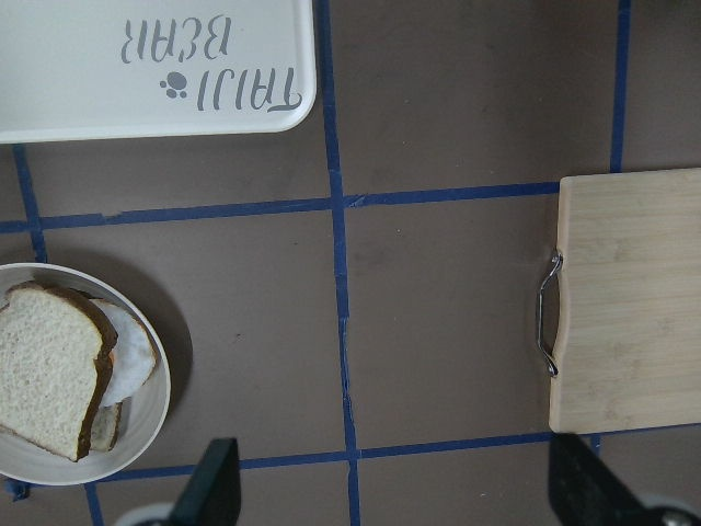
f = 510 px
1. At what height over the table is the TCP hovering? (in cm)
about 27.8 centimetres
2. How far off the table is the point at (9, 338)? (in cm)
about 3.4 centimetres
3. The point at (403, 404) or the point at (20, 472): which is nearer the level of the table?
the point at (403, 404)
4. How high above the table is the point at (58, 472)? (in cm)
about 2.0 centimetres
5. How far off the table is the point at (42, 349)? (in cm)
about 4.1 centimetres
